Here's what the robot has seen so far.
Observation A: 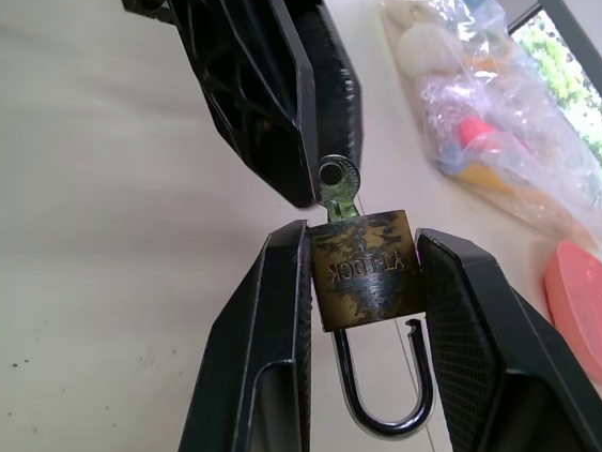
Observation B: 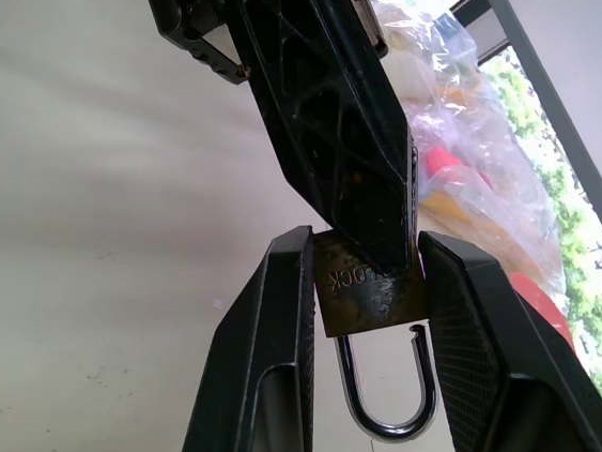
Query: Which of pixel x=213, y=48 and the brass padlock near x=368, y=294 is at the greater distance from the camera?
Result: It's pixel x=213, y=48.
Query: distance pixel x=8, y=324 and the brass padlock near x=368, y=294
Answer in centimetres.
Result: Approximately 14.3 cm.
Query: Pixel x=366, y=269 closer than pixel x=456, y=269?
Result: No
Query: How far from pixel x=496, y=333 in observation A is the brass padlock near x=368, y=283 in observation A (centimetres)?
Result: 3.6 cm or so.
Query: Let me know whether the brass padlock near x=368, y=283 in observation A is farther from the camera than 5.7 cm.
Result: Yes
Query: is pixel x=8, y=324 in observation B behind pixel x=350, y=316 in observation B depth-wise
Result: Yes
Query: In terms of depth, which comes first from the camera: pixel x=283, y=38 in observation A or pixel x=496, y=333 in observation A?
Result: Pixel x=496, y=333 in observation A.
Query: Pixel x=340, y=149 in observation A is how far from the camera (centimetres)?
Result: I'd estimate 10.9 cm.
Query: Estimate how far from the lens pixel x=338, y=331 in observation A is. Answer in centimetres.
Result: 10.1 cm from the camera.
